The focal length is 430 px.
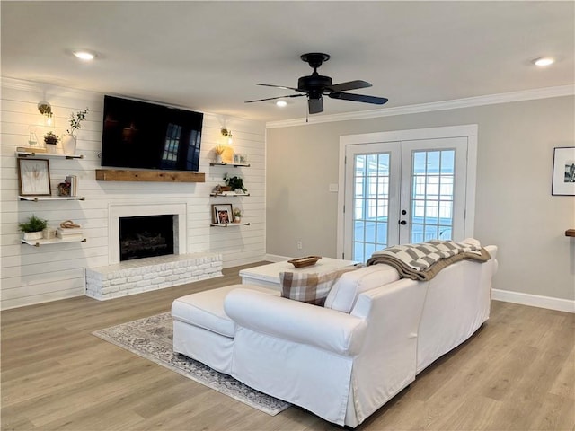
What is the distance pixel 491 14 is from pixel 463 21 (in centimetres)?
17

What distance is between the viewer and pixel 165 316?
4270 mm

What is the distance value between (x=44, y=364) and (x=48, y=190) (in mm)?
2145

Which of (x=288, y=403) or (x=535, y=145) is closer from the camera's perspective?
(x=288, y=403)

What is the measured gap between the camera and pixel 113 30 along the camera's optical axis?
296 centimetres

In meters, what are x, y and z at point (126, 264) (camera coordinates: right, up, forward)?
(-2.01, -0.61, 5.30)

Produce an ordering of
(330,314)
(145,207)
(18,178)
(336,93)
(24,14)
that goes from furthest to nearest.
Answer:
(145,207) > (18,178) > (336,93) > (24,14) > (330,314)

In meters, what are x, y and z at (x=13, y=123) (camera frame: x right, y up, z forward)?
(-2.85, 0.96, 4.42)

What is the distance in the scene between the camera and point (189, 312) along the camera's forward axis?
3.15 metres

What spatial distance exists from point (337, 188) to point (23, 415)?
190 inches

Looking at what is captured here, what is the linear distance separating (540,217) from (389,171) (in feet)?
6.21

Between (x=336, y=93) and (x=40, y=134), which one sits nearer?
(x=336, y=93)

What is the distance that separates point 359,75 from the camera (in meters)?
4.11

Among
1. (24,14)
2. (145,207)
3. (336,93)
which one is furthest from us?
(145,207)

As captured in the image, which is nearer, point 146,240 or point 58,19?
point 58,19

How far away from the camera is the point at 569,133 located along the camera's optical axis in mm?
4523

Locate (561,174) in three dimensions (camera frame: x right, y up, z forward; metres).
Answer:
(2.94, 0.44, 4.57)

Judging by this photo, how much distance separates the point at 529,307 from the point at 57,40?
5.25 metres

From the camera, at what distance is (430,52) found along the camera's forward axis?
339 centimetres

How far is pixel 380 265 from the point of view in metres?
2.76

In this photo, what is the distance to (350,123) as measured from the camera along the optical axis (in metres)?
6.20

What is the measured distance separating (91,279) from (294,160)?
3493 millimetres

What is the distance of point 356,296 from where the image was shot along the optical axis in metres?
2.35
